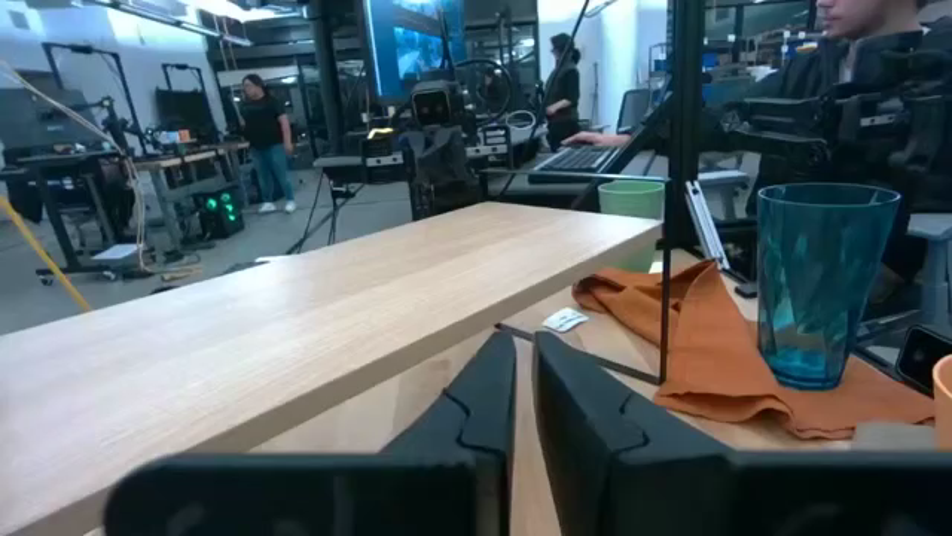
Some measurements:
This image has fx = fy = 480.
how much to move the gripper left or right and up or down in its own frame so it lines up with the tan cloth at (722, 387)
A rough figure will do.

Right by 18 cm, down by 16 cm.

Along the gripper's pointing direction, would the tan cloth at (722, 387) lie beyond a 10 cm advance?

Yes.

